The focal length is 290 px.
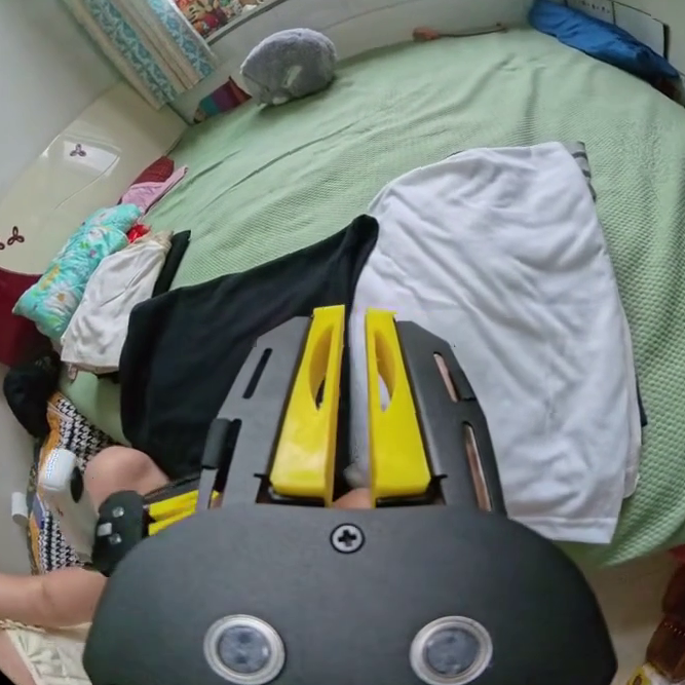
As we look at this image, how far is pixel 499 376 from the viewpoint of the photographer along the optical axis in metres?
0.21

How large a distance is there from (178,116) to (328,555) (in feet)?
7.02

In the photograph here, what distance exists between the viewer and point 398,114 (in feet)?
1.75

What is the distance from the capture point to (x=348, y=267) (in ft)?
1.01

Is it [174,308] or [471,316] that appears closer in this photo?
[471,316]

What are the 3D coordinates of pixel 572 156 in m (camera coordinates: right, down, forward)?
(0.245, -0.194, 0.204)

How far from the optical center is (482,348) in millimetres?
215

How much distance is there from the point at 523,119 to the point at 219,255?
0.67 m

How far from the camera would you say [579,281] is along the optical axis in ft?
0.63

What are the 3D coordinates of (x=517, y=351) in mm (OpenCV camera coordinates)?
(141, 9, 207)

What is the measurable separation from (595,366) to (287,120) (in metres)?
1.09

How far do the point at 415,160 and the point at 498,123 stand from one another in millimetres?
188

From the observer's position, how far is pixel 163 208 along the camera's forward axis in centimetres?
93.1

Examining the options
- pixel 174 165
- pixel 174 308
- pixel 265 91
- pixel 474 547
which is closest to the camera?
pixel 474 547

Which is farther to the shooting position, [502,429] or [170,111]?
[170,111]

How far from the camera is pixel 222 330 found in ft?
1.50

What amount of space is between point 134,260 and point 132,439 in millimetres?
416

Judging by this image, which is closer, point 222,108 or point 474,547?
point 474,547

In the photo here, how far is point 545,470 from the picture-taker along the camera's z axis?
0.596 ft

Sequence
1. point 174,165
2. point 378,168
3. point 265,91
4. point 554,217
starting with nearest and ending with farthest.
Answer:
point 554,217
point 378,168
point 265,91
point 174,165

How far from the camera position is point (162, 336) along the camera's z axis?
517mm

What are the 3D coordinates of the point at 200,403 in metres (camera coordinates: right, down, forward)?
(-0.221, 0.096, 0.417)

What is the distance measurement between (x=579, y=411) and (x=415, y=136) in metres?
0.53
